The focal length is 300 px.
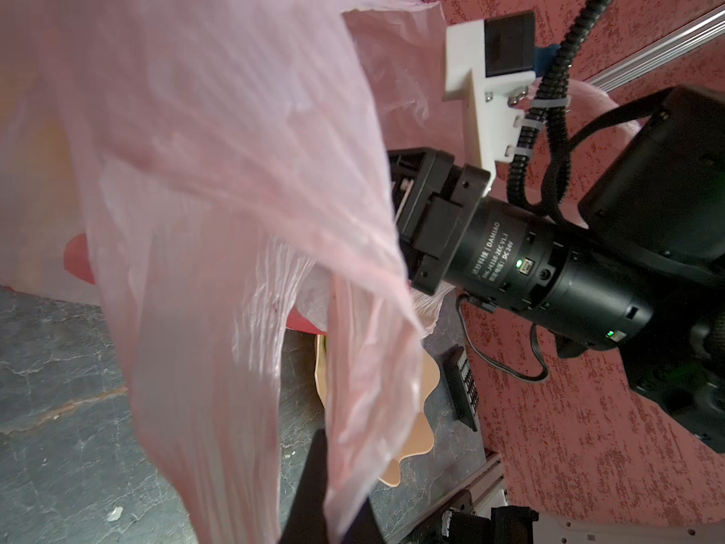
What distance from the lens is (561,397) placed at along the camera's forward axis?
2.352 ft

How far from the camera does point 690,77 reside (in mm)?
674

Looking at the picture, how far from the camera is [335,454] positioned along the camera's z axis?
80mm

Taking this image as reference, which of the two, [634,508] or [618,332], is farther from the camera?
[634,508]

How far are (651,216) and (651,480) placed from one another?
717mm

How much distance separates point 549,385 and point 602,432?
110 millimetres

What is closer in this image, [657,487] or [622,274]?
[622,274]

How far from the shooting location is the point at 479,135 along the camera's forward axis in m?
0.175

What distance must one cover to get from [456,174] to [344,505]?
0.145m

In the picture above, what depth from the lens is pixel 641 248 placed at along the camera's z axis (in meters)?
0.160

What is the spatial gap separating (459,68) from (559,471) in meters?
0.810

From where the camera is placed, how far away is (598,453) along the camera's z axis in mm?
668

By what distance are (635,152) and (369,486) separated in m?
0.183

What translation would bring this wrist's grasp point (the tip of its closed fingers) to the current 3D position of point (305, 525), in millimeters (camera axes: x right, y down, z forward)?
(-1, -3, -33)

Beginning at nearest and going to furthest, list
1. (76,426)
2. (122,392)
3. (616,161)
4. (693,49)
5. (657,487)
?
(616,161), (76,426), (122,392), (657,487), (693,49)

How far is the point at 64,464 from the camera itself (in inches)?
7.08

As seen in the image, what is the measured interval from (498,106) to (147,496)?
0.340 metres

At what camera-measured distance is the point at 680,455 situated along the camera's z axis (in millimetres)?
606

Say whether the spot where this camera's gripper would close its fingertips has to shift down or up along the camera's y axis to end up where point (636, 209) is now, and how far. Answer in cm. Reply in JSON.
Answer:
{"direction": "up", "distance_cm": 7.8}

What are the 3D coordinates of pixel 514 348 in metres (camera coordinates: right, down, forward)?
(0.361, 0.172, 0.784)

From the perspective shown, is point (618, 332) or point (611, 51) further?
point (611, 51)

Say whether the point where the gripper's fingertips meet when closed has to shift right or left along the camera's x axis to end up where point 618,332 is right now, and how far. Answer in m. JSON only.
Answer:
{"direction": "right", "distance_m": 0.146}

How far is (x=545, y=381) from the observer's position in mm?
737

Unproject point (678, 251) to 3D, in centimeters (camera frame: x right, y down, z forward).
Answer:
(14.2, -0.9, 15.5)

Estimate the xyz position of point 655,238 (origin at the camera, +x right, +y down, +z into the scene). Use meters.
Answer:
(0.133, -0.015, 0.156)

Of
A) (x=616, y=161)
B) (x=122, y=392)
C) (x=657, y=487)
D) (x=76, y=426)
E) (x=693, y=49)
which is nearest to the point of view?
(x=616, y=161)

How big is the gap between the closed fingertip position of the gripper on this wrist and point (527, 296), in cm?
13.9
